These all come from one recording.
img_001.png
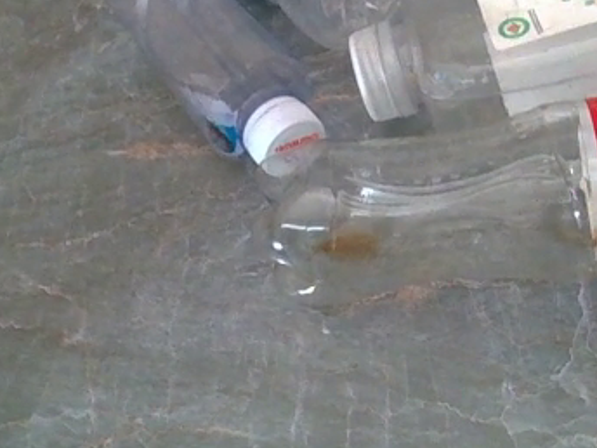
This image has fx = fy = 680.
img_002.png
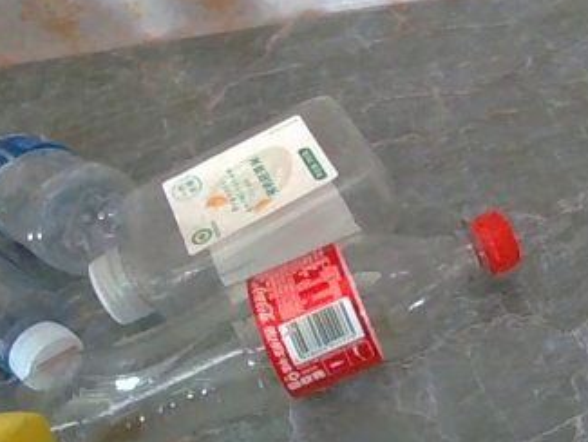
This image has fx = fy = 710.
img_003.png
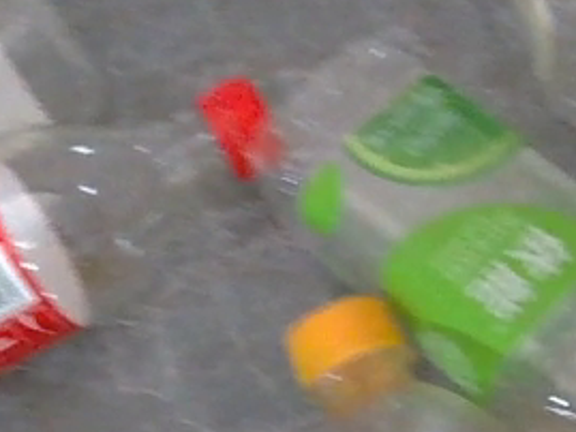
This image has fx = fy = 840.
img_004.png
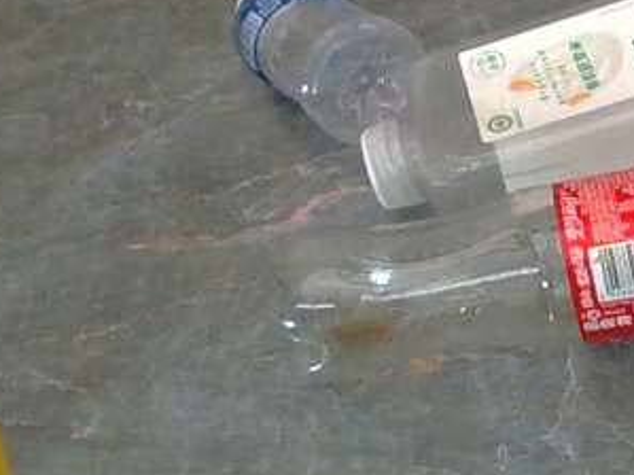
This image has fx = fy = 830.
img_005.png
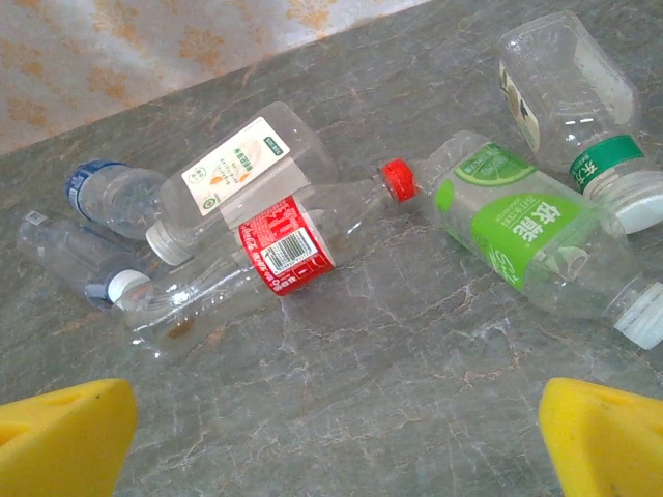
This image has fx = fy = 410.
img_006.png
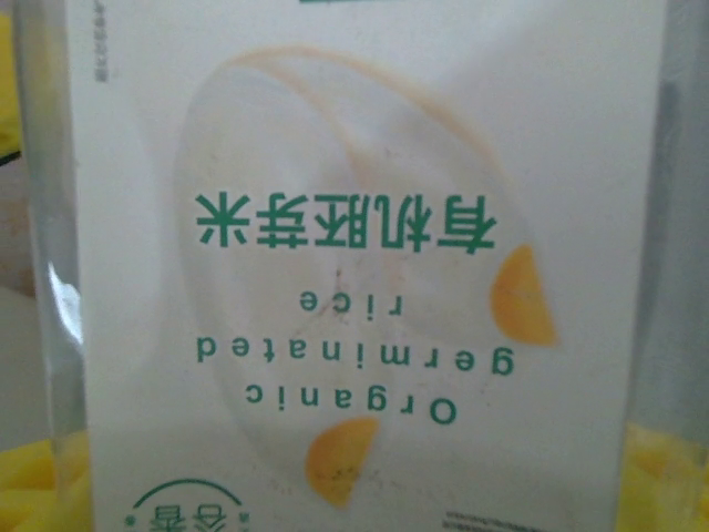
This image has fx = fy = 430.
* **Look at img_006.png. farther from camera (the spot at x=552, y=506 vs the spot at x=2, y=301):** the spot at x=2, y=301
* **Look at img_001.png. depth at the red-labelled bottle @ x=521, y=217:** 22.0 cm
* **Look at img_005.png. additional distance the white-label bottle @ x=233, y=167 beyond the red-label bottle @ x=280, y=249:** 6.5 cm
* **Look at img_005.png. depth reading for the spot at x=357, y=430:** 25.3 cm
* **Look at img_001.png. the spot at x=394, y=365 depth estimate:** 25.7 cm
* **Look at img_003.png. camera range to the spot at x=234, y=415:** 25.7 cm
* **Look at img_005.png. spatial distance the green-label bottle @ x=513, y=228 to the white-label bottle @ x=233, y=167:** 22.1 cm
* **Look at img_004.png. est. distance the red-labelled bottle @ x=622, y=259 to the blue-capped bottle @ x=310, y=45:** 18.7 cm
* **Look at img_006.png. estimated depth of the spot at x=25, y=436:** 37.6 cm
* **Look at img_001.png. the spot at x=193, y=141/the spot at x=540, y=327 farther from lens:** the spot at x=193, y=141
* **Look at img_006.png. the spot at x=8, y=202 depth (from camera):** 55.1 cm
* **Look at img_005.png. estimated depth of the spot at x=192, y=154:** 44.8 cm
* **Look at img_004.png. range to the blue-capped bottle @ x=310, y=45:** 39.3 cm
